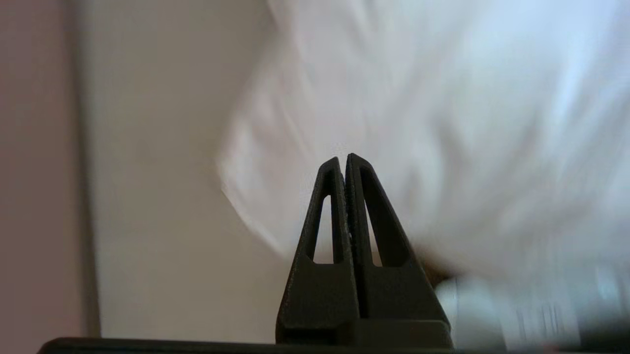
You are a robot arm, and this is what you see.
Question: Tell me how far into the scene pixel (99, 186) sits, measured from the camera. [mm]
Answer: 790 mm

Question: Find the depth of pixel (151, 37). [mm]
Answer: 877 mm

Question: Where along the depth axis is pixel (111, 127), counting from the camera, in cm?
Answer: 82.2 cm

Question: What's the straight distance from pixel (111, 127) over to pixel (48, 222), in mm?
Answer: 272 mm

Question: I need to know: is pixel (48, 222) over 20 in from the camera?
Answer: yes

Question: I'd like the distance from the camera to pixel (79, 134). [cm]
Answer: 82.2 cm

